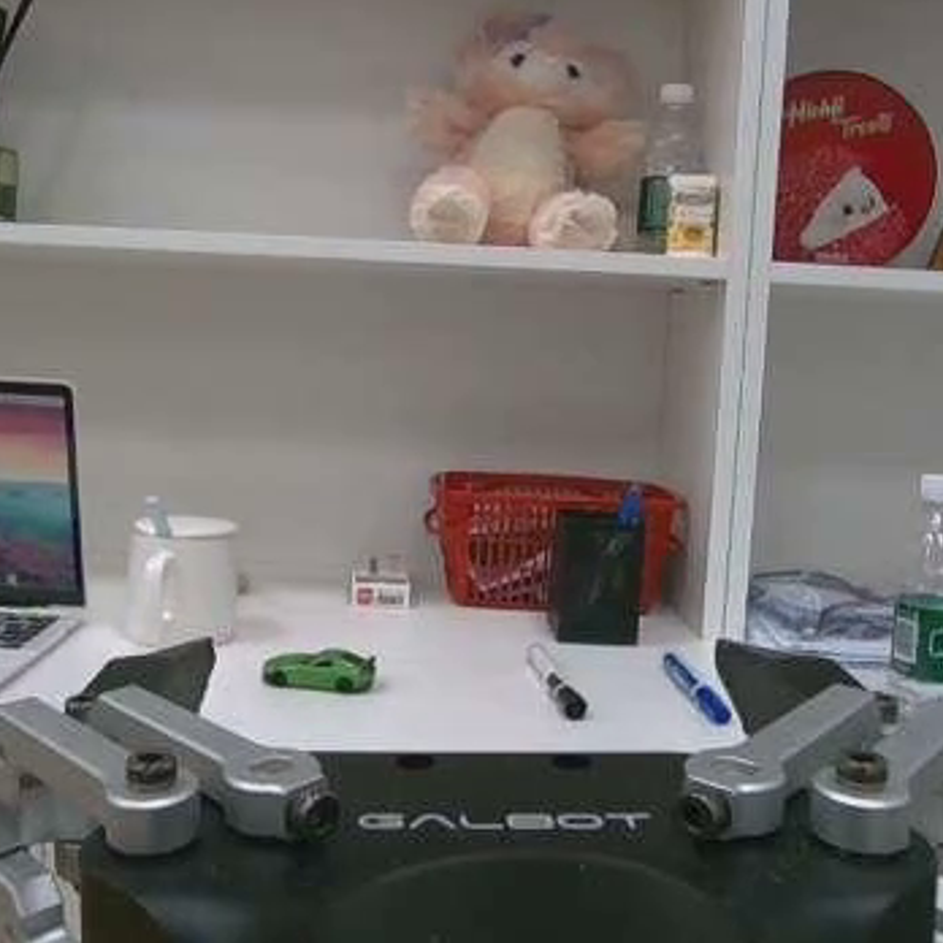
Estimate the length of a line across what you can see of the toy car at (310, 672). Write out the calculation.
Actual size ~ 8.2 cm
Endpoints: (264, 672), (375, 672)
Size in the image = 375 - 264 = 111 px
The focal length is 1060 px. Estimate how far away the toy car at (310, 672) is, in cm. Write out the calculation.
Distance from the camera = focal length * actual size / size in the image = 1060 * 8.2 / 111 = 78.3 cm
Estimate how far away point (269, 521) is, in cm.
120.0
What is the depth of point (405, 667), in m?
0.832
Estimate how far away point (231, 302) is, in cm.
118.2
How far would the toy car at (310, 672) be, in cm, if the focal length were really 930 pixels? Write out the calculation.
Distance from the camera = focal length * actual size / size in the image = 930 * 8.2 / 111 = 68.7 cm
